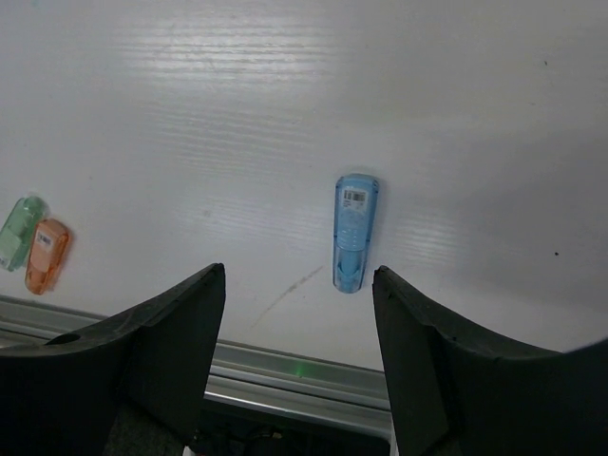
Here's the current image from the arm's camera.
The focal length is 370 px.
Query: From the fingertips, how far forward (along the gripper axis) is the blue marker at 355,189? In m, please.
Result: 0.083 meters
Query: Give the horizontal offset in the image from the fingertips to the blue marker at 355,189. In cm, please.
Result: right: 3.2 centimeters
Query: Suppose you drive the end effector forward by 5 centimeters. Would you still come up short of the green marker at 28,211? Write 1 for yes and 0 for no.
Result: 1
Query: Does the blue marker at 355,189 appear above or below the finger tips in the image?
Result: above
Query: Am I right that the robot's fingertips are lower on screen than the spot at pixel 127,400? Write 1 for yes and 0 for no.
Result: 0
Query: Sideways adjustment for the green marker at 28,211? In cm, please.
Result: left: 23.1 centimeters
